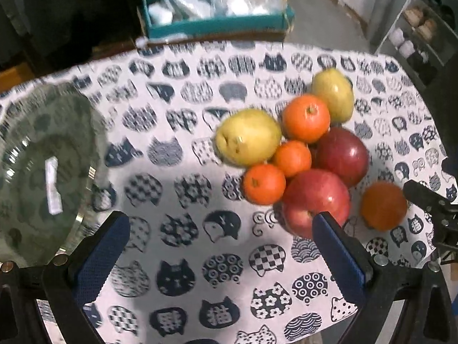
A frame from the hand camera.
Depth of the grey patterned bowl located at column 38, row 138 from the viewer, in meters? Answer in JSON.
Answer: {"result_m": 0.250}
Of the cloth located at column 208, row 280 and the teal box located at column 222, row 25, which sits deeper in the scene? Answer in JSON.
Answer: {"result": "teal box"}
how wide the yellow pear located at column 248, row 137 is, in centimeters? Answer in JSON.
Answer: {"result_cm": 6.9}
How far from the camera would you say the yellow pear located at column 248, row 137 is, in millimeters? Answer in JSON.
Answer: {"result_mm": 209}
